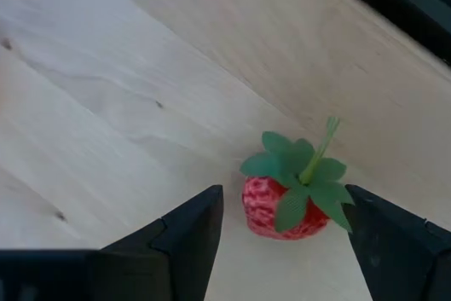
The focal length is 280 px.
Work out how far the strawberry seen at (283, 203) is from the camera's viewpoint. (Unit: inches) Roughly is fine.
4 in.
